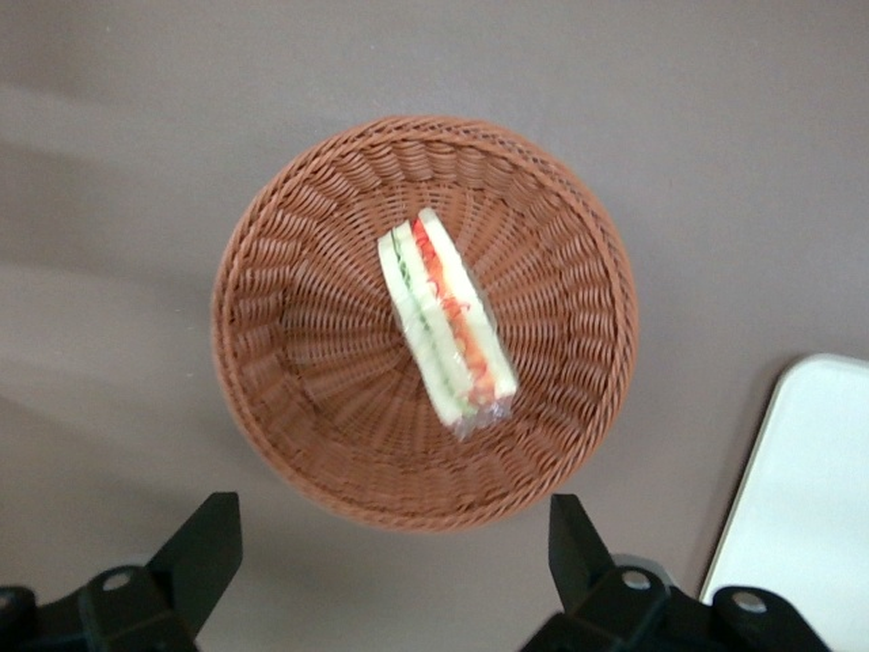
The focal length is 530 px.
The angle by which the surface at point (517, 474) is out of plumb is 34 deg.
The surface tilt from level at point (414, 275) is 48 deg.
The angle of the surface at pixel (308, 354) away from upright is 85 deg.
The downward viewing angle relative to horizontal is 79 deg.
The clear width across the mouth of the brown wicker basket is 0.273 m.
